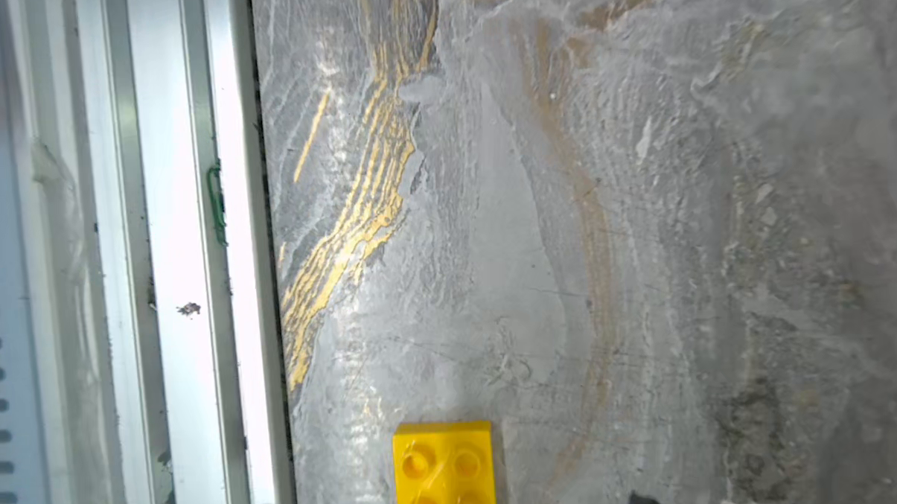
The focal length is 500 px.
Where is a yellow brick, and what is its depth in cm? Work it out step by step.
Location: (440, 453)
Opposite edges: (396, 485), (494, 477)
Size in the image = sqrt((494 - 396)^2 + (485 - 477)^2) = 98 px
True size: about 3.1 cm
Distance = focal length * true size / size in the image = 500 * 3.1 / 98 = 15.8 cm
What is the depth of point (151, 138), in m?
0.178
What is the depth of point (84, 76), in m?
0.179
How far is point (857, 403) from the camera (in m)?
0.150
